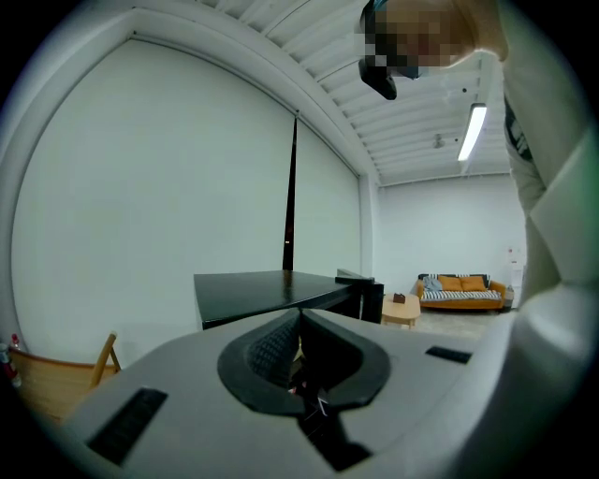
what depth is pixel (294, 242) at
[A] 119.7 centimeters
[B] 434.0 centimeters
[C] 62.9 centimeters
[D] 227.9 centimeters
[A] 119.7 centimeters
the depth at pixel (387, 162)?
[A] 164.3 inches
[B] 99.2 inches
[B] 99.2 inches
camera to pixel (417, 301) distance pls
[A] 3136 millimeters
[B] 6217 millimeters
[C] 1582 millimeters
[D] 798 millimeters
[C] 1582 millimeters
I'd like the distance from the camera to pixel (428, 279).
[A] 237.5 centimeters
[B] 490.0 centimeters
[A] 237.5 centimeters
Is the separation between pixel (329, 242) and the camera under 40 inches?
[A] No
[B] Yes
[A] No
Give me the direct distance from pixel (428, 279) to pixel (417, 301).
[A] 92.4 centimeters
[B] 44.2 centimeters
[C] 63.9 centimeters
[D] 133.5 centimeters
[D] 133.5 centimeters
